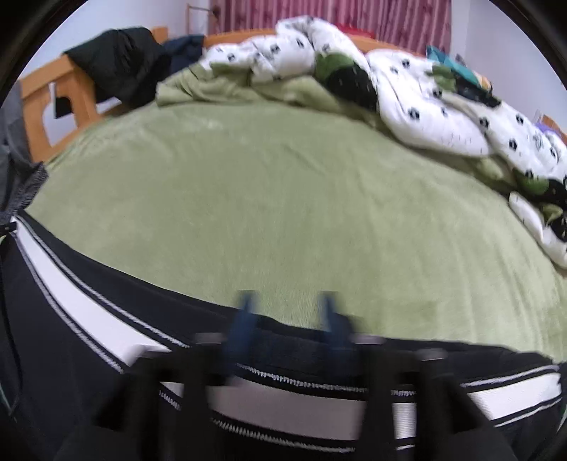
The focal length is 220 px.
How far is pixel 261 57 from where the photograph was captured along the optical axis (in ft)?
1.361

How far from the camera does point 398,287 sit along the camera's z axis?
177mm

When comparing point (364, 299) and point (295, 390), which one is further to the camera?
point (364, 299)

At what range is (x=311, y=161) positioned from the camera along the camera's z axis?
29.9 centimetres

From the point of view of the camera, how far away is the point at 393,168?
12.38 inches

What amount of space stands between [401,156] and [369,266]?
28.6 cm

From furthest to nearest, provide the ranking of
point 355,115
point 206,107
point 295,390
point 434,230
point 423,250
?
point 206,107 → point 355,115 → point 434,230 → point 423,250 → point 295,390

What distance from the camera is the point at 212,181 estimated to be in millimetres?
260

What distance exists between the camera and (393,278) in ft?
0.601

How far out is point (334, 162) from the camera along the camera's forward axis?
305 mm

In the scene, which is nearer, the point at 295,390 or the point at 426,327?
the point at 295,390

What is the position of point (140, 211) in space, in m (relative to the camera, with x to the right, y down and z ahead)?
(-0.180, -0.037, 0.222)

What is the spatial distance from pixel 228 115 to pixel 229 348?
51.0 cm

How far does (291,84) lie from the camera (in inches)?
17.92

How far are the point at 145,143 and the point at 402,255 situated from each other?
50.4 centimetres

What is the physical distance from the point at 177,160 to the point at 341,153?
26.5 cm

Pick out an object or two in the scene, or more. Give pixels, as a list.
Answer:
- pants (89,319)

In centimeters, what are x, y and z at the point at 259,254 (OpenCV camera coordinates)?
(-2.5, 1.1, 19.3)
